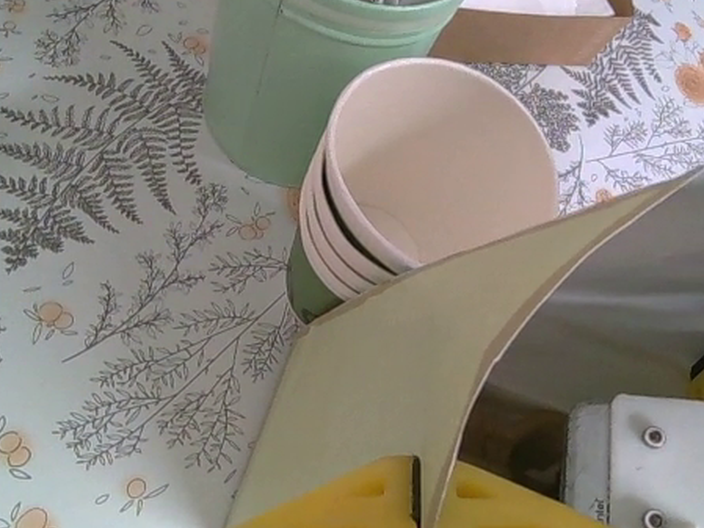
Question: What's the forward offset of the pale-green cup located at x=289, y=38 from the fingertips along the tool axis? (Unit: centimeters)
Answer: 19.3 cm

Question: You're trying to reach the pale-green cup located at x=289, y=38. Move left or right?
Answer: left

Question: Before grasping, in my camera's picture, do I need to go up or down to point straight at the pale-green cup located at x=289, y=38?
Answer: up

